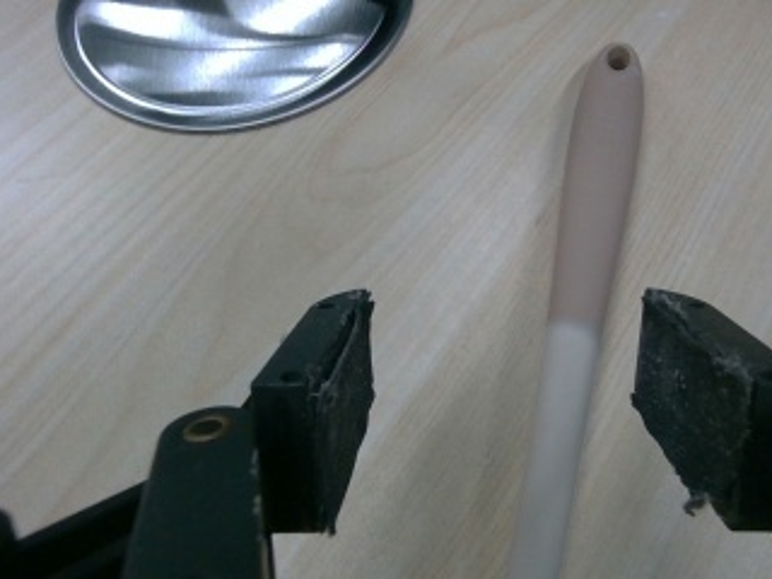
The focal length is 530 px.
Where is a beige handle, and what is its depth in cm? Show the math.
Pixel: (611, 102)
Endpoints: (566, 180), (630, 190)
Apparent size = sqrt((630 - 566)^2 + (190 - 180)^2) = 65 px
Physical size: about 2.2 cm
Distance = focal length * physical size / apparent size = 530 * 2.2 / 65 = 17.9 cm
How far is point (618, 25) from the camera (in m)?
0.214
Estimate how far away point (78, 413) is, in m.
0.153
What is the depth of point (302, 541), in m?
0.141
